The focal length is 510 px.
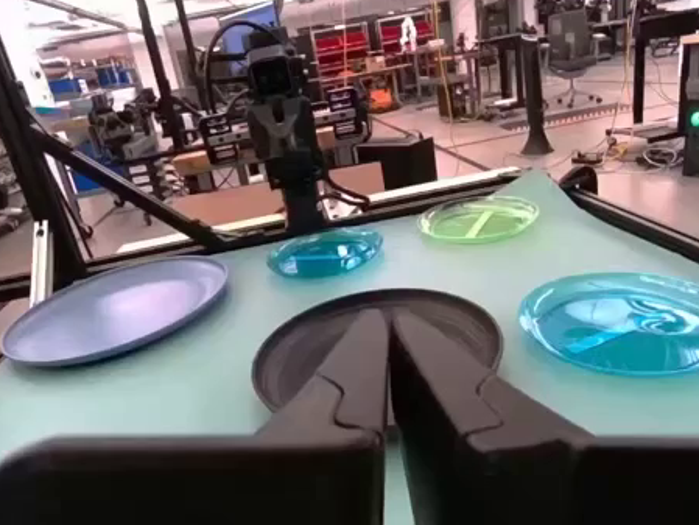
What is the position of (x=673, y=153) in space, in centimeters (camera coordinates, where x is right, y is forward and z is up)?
(250.3, 394.3, 84.4)

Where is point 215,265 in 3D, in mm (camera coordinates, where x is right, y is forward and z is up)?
(-179, 667, -4)

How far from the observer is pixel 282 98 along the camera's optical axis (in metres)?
0.562

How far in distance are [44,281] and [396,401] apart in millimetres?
700

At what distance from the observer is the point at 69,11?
3976 mm

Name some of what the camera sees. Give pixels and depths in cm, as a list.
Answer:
- black plate [307,338]: 45.2 cm

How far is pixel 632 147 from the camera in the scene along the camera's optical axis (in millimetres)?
4098

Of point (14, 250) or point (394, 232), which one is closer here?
point (394, 232)

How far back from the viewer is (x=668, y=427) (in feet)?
1.026

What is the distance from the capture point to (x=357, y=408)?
0.065m

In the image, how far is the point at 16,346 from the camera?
54.8 cm

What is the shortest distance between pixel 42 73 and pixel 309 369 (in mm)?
4680

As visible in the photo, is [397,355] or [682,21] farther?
[682,21]

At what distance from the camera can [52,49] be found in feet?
13.434

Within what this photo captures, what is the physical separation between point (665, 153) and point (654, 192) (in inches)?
27.98

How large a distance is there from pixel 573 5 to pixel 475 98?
1110 mm

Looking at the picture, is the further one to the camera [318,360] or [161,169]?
[161,169]

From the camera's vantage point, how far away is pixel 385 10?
4.611 meters
